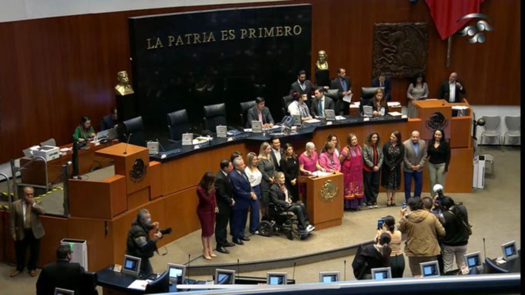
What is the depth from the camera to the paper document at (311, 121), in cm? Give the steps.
Opposite edges: (303, 121), (320, 120)
Real span across the view ≈ 28.5 cm
Span in the image = √((320 - 303)² + (121 - 120)²) = 17 px
Focal length ≈ 790 px
Distance = focal length × real span / span in the image = 790 × 28.5 / 17 = 1324.4 cm
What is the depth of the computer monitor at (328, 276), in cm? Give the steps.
Opposite edges: (318, 277), (339, 276)
Real span across the view ≈ 20.4 cm
Span in the image = √((339 - 318)² + (277 - 276)²) = 21 px
Distance = focal length × real span / span in the image = 790 × 20.4 / 21 = 767.4 cm
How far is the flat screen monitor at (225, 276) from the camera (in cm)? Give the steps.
Opposite edges: (214, 276), (235, 276)
Real span across the view ≈ 20.2 cm
Span in the image = 235 - 214 = 21 px
Distance = focal length × real span / span in the image = 790 × 20.2 / 21 = 759.9 cm
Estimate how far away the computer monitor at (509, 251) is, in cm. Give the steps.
Opposite edges: (507, 242), (511, 258)
Real span across the view ≈ 17.9 cm
Span in the image = √((511 - 507)² + (258 - 242)²) = 16 px
Distance = focal length × real span / span in the image = 790 × 17.9 / 16 = 883.8 cm
